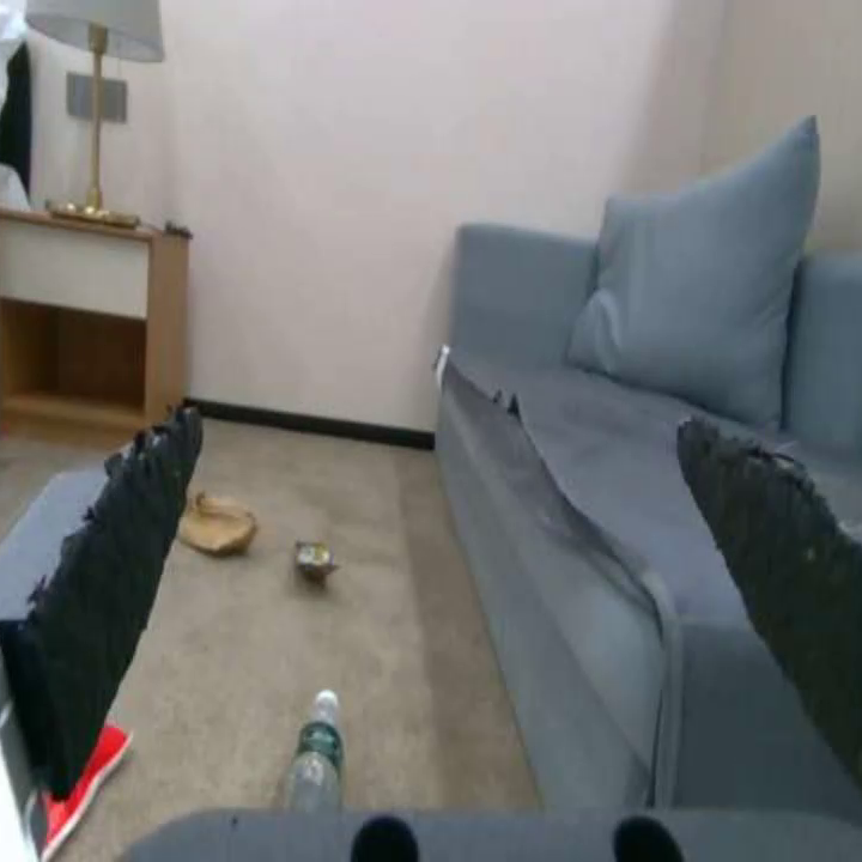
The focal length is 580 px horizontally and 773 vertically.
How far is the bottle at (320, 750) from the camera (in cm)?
70.1
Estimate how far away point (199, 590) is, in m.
1.050
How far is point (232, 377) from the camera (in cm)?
194.1
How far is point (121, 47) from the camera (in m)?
1.544
